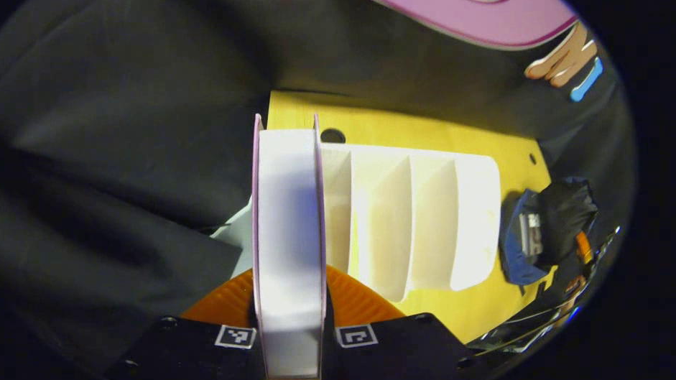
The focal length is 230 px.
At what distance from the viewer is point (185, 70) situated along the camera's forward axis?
169mm

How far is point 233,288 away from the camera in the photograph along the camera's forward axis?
0.101 meters

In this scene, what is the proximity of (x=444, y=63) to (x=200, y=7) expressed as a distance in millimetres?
284

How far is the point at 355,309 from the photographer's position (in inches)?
3.72

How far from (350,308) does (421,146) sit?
396 millimetres

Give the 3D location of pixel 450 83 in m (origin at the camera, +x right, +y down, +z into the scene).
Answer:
(0.179, -0.169, 0.280)

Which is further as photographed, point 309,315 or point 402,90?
point 402,90

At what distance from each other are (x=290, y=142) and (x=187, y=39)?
17.0cm

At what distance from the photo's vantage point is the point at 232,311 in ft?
0.272

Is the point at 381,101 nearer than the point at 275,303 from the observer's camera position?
No

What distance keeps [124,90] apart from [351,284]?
0.278m

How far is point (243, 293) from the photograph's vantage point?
9.8cm

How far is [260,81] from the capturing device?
25.8cm

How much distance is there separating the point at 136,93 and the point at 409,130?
1.415ft

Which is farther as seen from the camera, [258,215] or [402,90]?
[402,90]

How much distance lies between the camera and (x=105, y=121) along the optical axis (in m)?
0.143

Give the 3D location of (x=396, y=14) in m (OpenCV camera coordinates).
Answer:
(0.069, -0.184, 0.153)

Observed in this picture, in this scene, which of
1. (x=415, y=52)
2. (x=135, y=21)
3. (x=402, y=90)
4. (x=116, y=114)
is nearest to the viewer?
(x=135, y=21)

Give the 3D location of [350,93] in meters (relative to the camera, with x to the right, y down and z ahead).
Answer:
(0.023, -0.161, 0.315)

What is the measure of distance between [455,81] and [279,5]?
0.868 feet

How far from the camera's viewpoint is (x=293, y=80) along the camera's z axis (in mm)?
268

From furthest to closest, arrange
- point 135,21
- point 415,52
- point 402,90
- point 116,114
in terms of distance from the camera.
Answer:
point 402,90 → point 415,52 → point 116,114 → point 135,21

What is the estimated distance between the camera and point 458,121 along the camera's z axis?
42.9 centimetres
